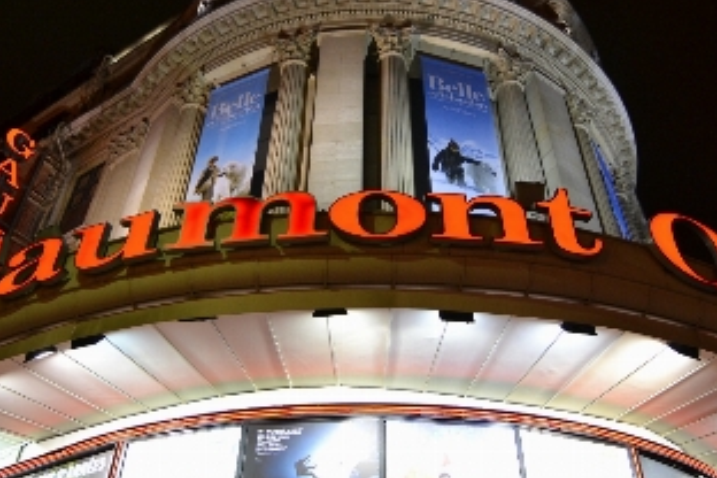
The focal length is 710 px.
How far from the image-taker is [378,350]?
11.0 metres

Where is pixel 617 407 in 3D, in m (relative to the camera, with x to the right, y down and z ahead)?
(4.46, 2.91, 11.98)

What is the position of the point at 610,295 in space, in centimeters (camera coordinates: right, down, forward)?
(366, 82, 1016)

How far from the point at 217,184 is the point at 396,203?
257 inches

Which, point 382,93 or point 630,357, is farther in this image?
point 382,93

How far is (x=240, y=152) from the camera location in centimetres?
1636

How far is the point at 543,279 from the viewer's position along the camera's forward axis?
33.2ft

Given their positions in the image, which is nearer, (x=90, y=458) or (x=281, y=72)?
(x=90, y=458)

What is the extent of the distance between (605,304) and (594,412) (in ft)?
9.47

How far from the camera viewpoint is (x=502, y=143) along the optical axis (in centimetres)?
1614

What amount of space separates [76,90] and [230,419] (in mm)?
21611

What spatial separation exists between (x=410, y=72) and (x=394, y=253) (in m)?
8.36

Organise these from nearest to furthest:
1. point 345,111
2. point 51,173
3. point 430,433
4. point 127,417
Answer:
point 430,433
point 127,417
point 345,111
point 51,173

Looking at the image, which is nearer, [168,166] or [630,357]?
[630,357]

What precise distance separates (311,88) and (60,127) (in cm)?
1043

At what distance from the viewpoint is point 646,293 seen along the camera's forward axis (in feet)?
34.0

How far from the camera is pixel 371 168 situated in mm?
15165

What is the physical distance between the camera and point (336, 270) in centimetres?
1012

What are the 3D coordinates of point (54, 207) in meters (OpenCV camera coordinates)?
(-9.19, -0.92, 22.06)

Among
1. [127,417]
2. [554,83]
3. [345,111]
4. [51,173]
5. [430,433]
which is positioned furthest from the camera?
[51,173]

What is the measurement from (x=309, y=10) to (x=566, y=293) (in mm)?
11477

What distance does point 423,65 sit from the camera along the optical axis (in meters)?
17.5

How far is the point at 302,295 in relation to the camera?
10106 millimetres
